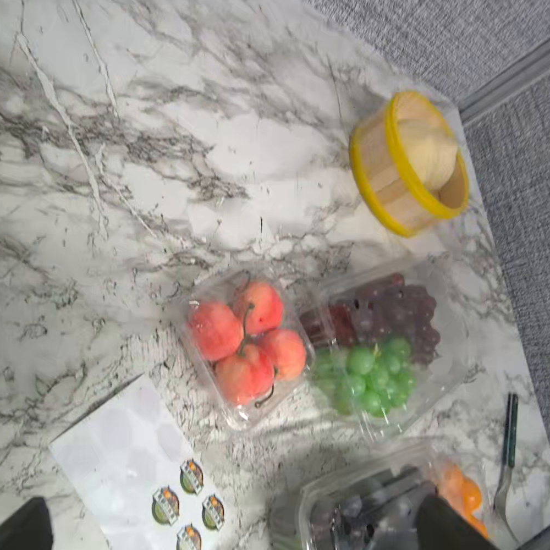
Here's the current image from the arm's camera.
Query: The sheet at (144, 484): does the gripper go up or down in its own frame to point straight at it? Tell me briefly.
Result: It's down in the gripper's frame.
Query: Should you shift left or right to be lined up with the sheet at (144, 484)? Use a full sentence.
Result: With the gripper as reference, the sheet at (144, 484) sits to the left.
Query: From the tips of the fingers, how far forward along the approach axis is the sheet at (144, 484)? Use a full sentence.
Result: The remaining forward travel before the fingers are even with the sheet at (144, 484) is 0.101 metres.
